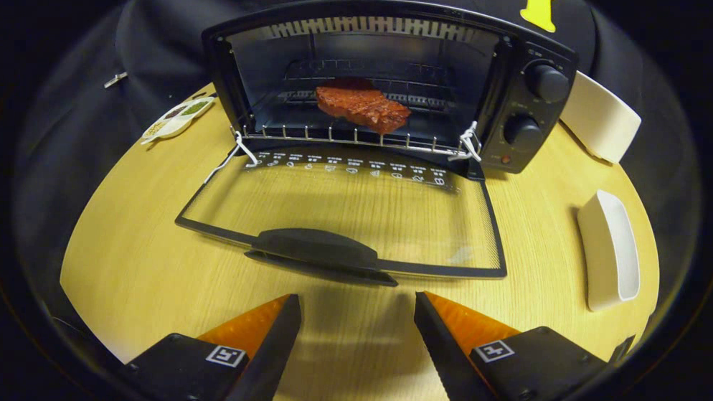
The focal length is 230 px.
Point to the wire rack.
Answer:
[354,139]

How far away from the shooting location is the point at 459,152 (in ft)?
0.651

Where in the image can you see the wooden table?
(132,260)

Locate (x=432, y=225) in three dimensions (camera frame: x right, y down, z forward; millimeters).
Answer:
(67, 25, 198)

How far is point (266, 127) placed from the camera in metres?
0.255

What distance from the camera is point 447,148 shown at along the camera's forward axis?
20.4 cm

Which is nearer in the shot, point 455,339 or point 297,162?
point 455,339

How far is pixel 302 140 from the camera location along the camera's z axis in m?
0.237

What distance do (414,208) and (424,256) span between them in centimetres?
5.5

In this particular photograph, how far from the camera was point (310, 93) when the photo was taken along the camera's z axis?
274 millimetres

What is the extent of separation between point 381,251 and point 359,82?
0.571 ft

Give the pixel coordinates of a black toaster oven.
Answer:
[390, 80]

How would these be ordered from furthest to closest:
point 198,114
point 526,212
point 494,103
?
point 198,114, point 526,212, point 494,103

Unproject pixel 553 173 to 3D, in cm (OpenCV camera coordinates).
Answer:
(28.2, -4.5, 24.6)

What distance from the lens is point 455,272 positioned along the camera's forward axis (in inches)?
5.62

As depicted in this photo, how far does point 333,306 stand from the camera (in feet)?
0.516

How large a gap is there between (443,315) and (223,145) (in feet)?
1.165

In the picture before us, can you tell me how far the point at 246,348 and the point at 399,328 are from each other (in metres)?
0.109

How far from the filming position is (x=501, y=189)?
23.1 centimetres

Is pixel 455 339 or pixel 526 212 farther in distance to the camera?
pixel 526 212

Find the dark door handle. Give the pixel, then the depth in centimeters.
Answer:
(316, 250), 14.7 centimeters

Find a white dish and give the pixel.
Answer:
(611, 252)
